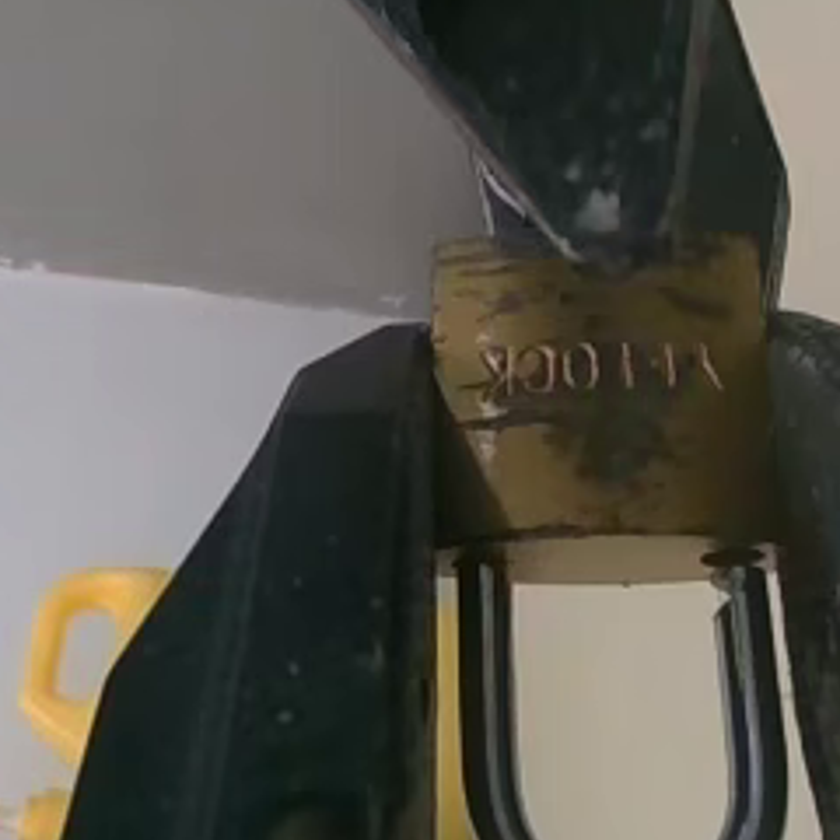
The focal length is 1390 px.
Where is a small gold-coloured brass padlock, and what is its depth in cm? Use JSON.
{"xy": [607, 456], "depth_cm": 8.9}
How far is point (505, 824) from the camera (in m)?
0.092
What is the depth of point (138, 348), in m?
0.880
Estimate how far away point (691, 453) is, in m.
0.089
